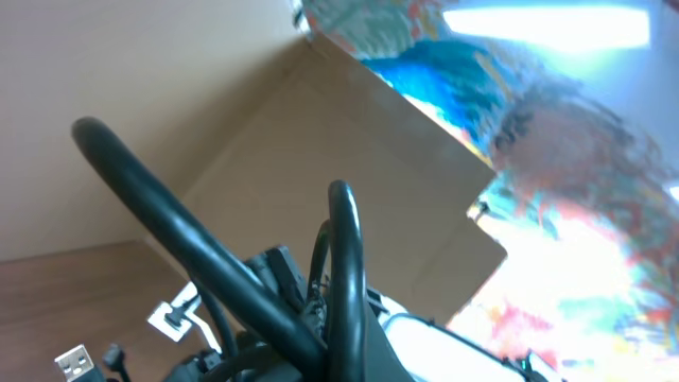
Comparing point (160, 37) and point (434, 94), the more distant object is point (434, 94).
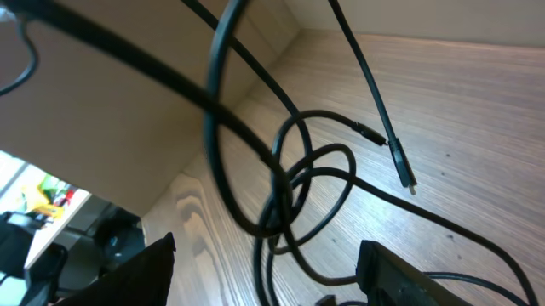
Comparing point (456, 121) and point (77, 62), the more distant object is point (77, 62).
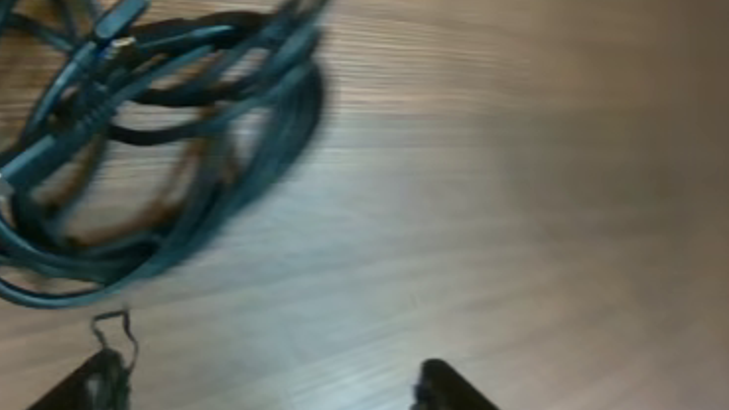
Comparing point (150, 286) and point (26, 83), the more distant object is point (150, 286).
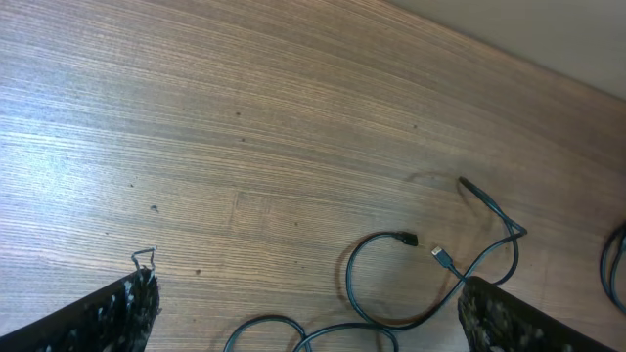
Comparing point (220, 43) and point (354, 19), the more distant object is point (354, 19).
